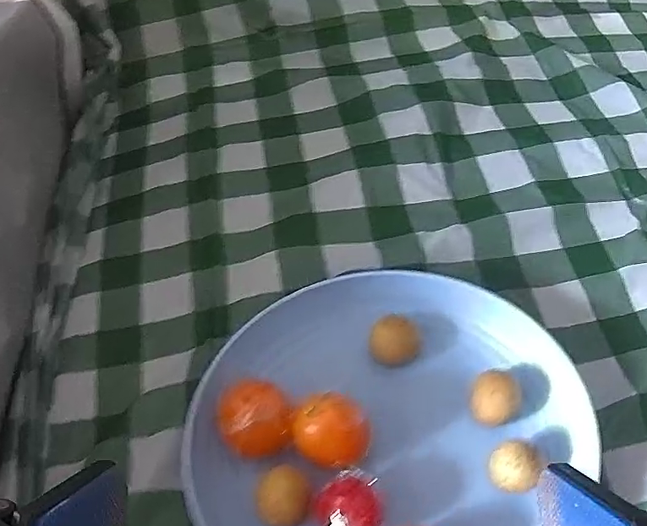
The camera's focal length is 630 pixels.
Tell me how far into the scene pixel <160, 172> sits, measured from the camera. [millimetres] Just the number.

454

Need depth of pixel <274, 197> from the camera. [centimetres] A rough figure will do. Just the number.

43

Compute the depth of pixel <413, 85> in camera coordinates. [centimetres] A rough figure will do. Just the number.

48

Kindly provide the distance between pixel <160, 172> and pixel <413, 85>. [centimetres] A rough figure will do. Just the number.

21

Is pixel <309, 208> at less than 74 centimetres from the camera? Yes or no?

Yes.

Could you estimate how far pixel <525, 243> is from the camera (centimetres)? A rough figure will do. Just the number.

39

